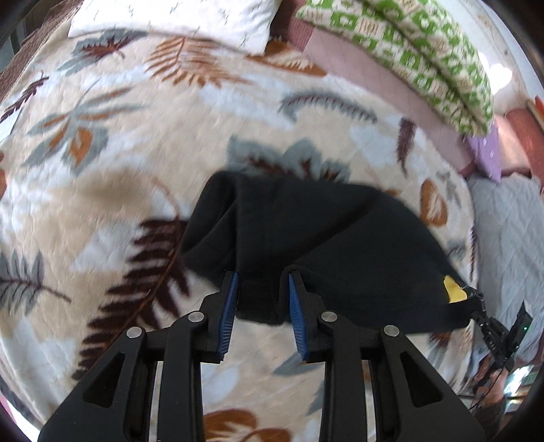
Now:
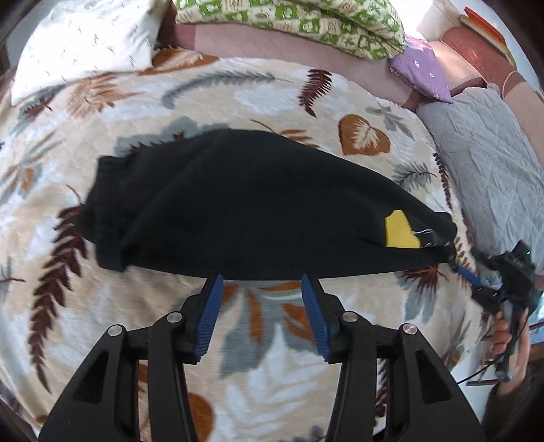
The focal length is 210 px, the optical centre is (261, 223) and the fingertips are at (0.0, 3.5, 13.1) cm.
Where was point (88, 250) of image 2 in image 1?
[191, 287]
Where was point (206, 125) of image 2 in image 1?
[330, 161]
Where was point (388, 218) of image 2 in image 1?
[444, 279]
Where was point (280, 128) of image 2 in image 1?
[385, 186]
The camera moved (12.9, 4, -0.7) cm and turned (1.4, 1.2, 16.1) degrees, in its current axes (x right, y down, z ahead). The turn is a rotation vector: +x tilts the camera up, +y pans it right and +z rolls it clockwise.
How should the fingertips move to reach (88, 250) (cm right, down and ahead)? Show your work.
Match in image 1: (191, 287)
Lens distortion: too large to triangulate
Depth ≈ 15.0 cm
Right of the camera ≈ -16.7 cm
Down from the camera ≈ 2.6 cm
From the fingertips = (right, down, depth) − fingertips = (-16.7, 2.6, 15.0) − (0.0, 3.5, 13.1) = (-16.7, -0.9, 1.9) cm
Would the fingertips close on that exact spot? no
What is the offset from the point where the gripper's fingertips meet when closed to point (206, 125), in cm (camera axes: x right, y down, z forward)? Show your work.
Match in image 1: (330, 161)
Lens distortion: too large to triangulate
Depth ≈ 24.9 cm
Right of the camera ≈ -7.2 cm
Down from the camera ≈ -12.9 cm
From the fingertips = (right, down, depth) − fingertips = (-7.2, -12.9, 24.9) − (0.0, 3.5, 13.1) = (-7.2, -16.4, 11.8) cm
Would the fingertips close on that exact spot? no
